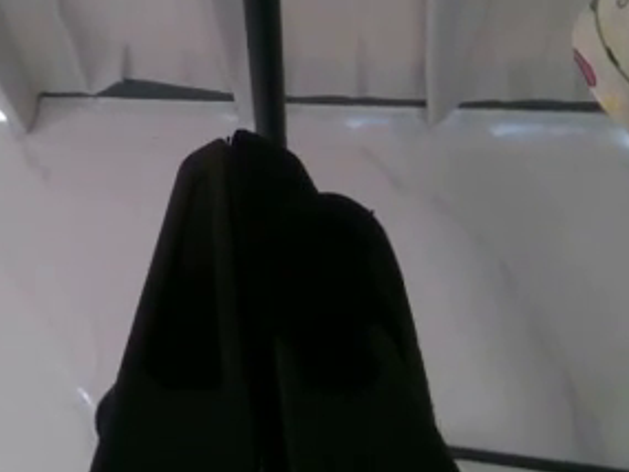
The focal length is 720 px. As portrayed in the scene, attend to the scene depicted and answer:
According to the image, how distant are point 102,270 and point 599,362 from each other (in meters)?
0.874

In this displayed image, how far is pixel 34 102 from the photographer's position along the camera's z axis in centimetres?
154.0

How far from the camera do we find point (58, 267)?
4.477ft

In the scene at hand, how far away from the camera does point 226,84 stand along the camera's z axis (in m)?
1.510

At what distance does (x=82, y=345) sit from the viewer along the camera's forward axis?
4.230 ft

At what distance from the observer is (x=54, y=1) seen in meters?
1.344

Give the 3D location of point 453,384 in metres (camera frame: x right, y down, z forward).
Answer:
(0.217, 0.242, 1.263)

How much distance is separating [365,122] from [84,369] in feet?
2.459

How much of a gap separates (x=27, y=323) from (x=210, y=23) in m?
0.682

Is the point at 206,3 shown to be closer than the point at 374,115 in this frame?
Yes

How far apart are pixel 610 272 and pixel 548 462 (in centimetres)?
35.8

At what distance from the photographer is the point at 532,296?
1.341m

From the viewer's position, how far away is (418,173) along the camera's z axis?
1464 millimetres

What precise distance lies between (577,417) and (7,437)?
3.071ft

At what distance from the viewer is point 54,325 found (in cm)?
130.8

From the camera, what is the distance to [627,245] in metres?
1.387

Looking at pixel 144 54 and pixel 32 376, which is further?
pixel 144 54

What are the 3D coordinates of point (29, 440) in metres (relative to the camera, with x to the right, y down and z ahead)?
(-0.495, 0.359, 1.204)

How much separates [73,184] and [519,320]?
89.2cm

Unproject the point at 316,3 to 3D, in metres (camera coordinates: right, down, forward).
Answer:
(0.001, -0.438, 1.348)
